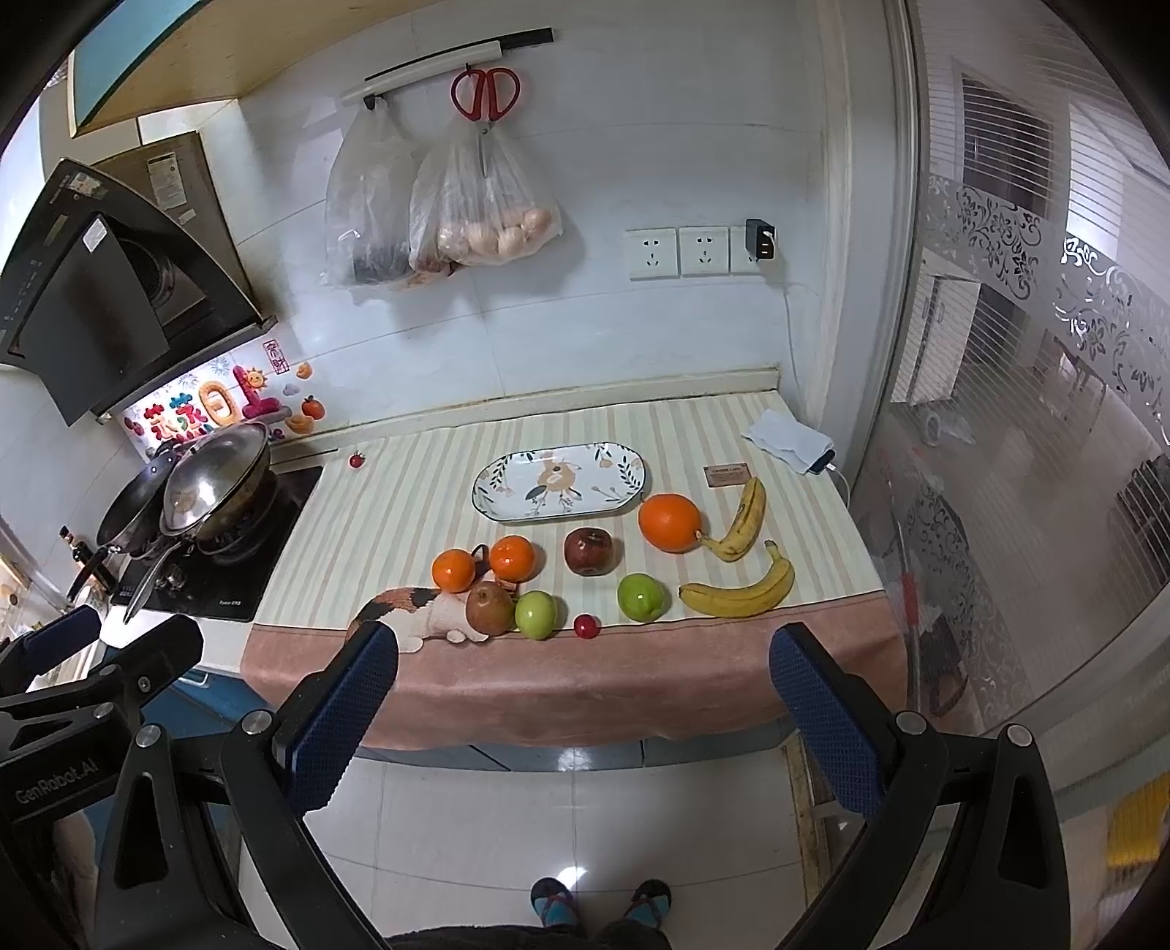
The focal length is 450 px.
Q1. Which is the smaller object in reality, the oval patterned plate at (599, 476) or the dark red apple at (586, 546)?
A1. The dark red apple

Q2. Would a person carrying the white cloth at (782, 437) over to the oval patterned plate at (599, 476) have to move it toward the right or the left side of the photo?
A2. Left

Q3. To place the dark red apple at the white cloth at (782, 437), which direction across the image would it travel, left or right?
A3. Right

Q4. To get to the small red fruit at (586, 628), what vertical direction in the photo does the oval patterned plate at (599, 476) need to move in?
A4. Down

